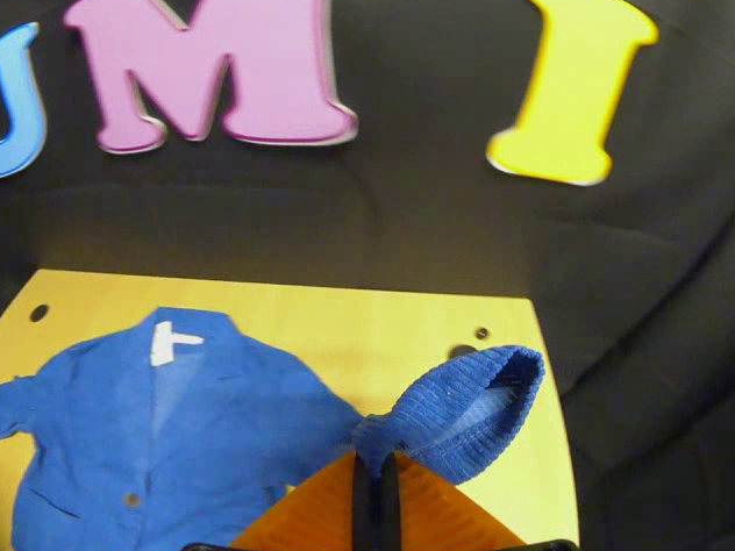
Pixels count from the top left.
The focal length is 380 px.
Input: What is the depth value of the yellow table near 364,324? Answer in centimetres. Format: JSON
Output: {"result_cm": 59.9}
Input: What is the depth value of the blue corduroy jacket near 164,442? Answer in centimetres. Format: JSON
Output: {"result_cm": 39.3}
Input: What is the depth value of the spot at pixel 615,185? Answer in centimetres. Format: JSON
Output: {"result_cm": 42.1}
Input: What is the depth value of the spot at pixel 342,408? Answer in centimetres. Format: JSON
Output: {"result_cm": 46.2}
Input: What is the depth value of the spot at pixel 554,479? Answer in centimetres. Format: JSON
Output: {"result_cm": 37.0}
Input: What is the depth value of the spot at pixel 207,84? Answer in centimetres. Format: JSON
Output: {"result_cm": 35.1}
